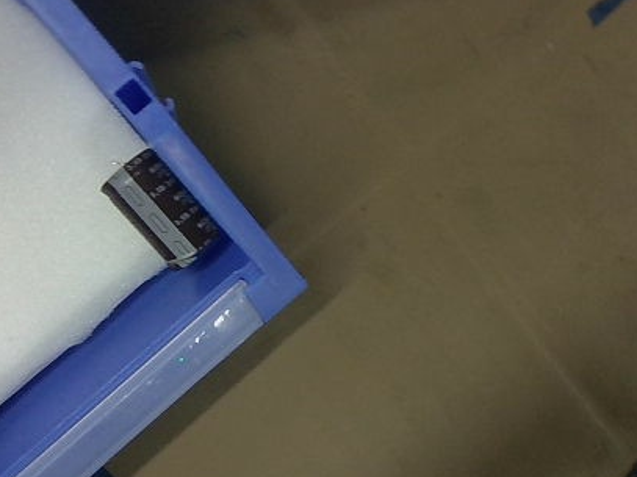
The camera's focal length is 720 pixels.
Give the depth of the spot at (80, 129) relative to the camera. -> Around 13.0 in.
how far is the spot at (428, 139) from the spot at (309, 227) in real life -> Around 3.3 in.
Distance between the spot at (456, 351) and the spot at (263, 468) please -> Around 5.1 in.
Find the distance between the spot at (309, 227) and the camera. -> Around 15.7 in.
